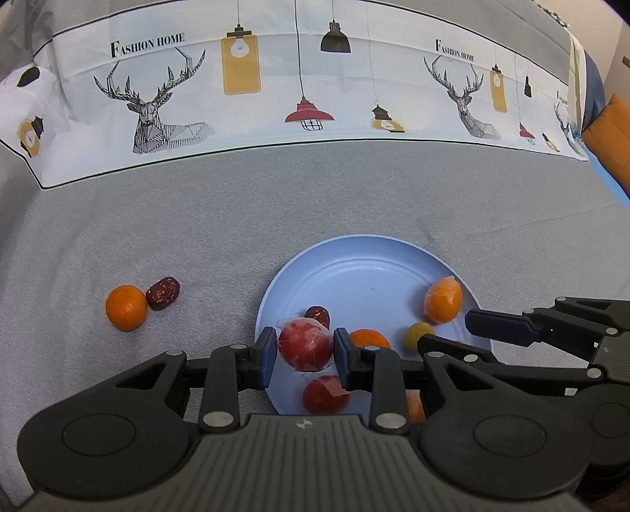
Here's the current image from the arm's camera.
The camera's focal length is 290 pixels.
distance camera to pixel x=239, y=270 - 0.263 meters.
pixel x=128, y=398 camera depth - 0.060 meters.
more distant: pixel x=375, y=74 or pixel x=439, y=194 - Pixel x=375, y=74.
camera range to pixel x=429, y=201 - 0.350 meters.
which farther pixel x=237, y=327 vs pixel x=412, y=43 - Pixel x=412, y=43.
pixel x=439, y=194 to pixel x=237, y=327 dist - 0.306 meters.
